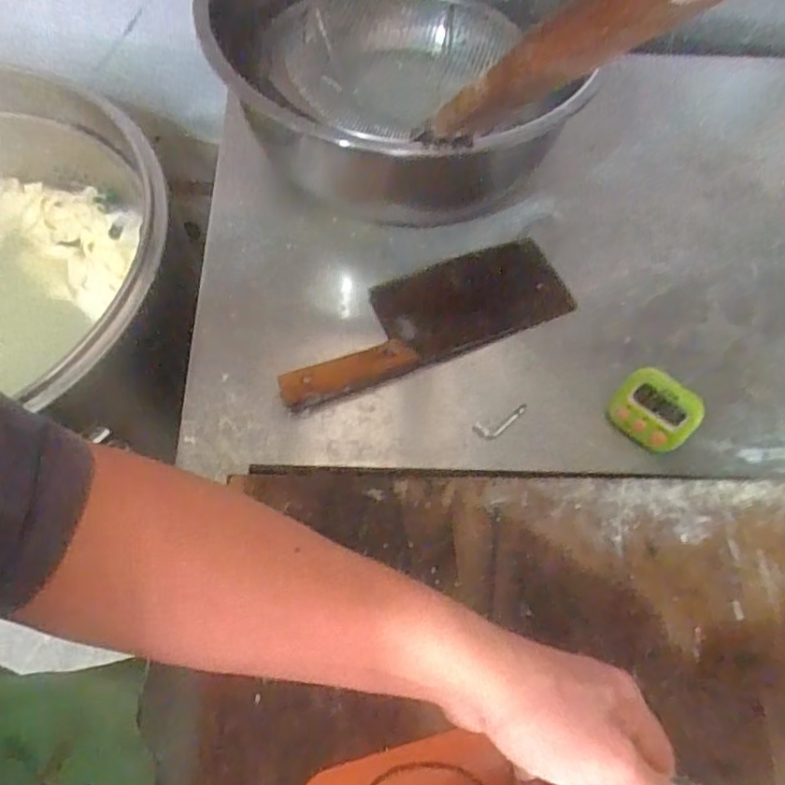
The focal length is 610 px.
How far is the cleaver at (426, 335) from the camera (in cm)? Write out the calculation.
Opposite edges: (277, 381), (560, 277)
Actual span ≈ 27.0 cm
Apparent span = sqrt((560 - 277)^2 + (381 - 277)^2) = 302 px
Depth = focal length * actual span / apparent span = 610 * 27.0 / 302 = 54.5 cm
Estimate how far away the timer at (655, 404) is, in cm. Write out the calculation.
Opposite edges: (619, 386), (691, 436)
Actual span ≈ 7.2 cm
Apparent span = sqrt((691 - 619)^2 + (436 - 386)^2) = 88 px
Depth = focal length * actual span / apparent span = 610 * 7.2 / 88 = 49.9 cm
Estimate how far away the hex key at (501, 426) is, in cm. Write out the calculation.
Opposite edges: (472, 430), (527, 407)
Actual span ≈ 5.1 cm
Apparent span = sqrt((527 - 472)^2 + (430 - 407)^2) = 60 px
Depth = focal length * actual span / apparent span = 610 * 5.1 / 60 = 51.9 cm
